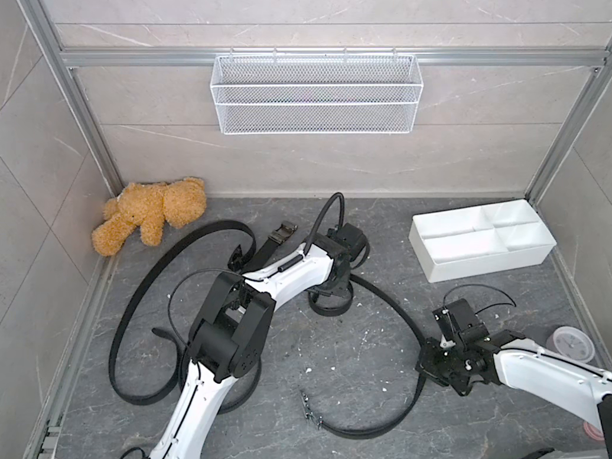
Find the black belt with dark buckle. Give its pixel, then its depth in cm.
(247, 260), 107.3 cm
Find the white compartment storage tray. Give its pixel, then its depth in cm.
(455, 243), 108.0 cm
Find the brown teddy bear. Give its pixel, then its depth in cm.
(177, 203), 108.1 cm
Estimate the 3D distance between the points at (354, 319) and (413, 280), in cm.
18.3
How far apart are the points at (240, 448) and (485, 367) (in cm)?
47.6
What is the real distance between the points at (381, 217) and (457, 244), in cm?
21.6
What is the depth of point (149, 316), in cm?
99.4
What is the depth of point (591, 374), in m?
0.516
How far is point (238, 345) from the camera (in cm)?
58.1
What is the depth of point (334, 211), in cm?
120.6
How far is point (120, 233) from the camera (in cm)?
110.1
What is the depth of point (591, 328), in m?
1.033
